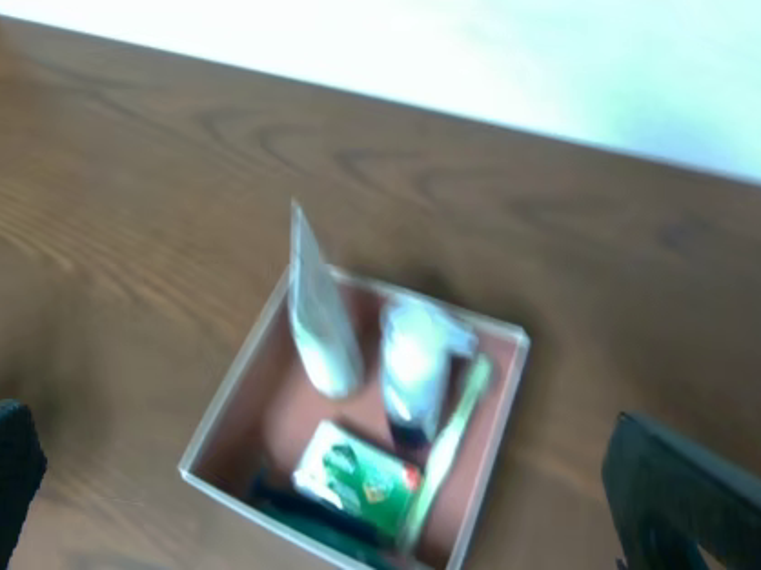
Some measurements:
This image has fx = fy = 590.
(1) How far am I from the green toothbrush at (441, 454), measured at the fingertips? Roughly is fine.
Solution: 40 centimeters.
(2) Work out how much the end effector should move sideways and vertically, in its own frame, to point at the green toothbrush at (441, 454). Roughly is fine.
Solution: Right by 10 centimeters and down by 27 centimeters.
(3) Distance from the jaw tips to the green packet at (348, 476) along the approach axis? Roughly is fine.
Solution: 26 centimeters.
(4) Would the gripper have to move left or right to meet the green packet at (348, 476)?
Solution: Right.
